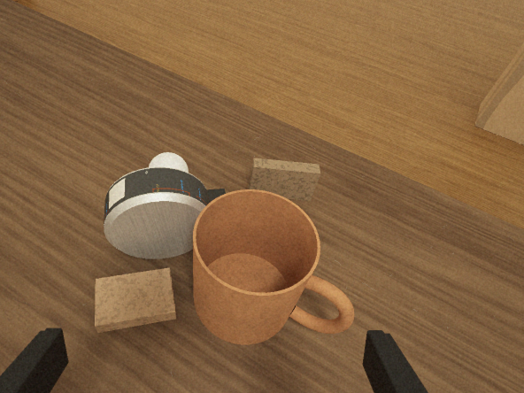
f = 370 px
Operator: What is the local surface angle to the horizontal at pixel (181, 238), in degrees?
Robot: 90 degrees
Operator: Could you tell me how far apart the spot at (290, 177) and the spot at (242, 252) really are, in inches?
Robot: 3.6 inches
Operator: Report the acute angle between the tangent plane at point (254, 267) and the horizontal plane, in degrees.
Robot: 0 degrees
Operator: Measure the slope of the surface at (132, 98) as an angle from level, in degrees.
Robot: 0 degrees
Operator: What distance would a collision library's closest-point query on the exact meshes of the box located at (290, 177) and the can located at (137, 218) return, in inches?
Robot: 2.4 inches
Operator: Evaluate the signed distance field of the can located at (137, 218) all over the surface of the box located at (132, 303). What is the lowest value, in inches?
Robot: 0.6 inches
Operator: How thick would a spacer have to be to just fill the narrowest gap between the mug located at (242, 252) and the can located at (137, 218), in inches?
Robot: 0.3 inches
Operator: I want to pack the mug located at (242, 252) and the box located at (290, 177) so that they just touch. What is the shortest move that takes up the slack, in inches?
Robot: 2.8 inches
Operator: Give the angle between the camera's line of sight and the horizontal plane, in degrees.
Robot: 47 degrees
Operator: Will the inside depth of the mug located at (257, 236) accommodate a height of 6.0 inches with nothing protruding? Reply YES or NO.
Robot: NO
